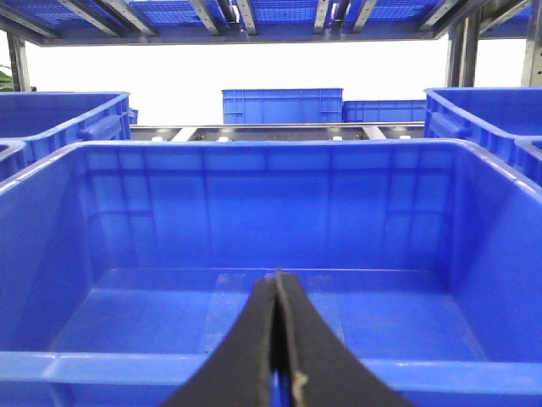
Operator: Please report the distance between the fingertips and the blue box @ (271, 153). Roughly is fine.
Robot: 0.34 metres
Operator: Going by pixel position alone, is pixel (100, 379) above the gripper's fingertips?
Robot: no
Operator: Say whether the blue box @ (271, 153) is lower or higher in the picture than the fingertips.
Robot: higher
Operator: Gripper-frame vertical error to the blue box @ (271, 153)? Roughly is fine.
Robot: down 0.05 metres
